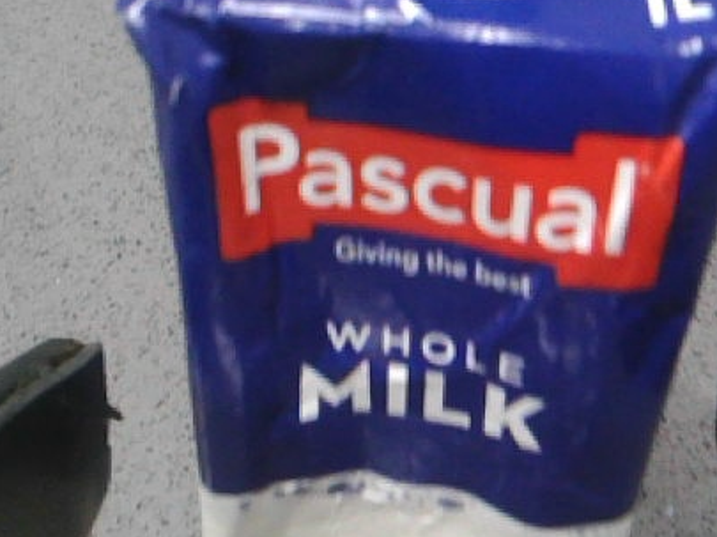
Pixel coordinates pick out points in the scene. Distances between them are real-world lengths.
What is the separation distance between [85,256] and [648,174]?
300 mm

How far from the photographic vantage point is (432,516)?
0.143 meters

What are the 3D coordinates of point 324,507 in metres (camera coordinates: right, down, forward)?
(-0.005, 0.038, 0.145)

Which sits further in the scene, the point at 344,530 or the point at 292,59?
the point at 344,530

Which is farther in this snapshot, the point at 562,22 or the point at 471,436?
the point at 471,436

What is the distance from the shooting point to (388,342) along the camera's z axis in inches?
4.80

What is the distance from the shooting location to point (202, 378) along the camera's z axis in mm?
128

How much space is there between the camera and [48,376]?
89mm

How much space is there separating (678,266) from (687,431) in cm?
20.1

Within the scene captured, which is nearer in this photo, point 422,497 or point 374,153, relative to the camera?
point 374,153

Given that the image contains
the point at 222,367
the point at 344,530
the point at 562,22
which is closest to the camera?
the point at 562,22

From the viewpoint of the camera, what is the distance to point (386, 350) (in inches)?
4.84

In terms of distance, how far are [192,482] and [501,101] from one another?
0.705ft

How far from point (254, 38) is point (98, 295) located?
0.268 m

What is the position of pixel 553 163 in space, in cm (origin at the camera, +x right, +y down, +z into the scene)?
(2.2, -1.2, 9.8)

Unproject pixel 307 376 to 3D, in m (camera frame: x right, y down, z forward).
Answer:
(-0.007, 0.015, 0.127)

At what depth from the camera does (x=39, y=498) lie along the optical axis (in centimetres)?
8.7

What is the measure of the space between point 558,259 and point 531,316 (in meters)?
0.010

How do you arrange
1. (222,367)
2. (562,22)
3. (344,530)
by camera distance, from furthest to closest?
(344,530) → (222,367) → (562,22)

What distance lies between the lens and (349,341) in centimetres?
12.3

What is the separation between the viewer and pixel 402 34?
3.60 inches

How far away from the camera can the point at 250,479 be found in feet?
0.456
